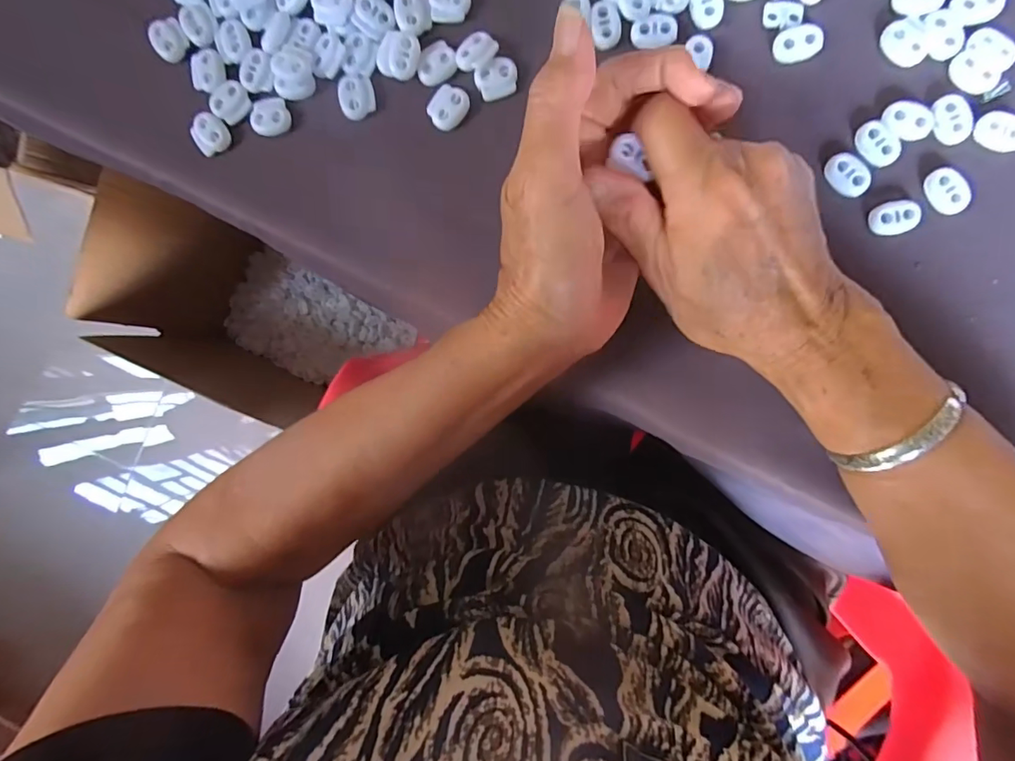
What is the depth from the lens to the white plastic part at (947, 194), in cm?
24.5
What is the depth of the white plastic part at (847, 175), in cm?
24.9
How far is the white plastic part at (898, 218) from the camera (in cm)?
24.8
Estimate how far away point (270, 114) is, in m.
0.277
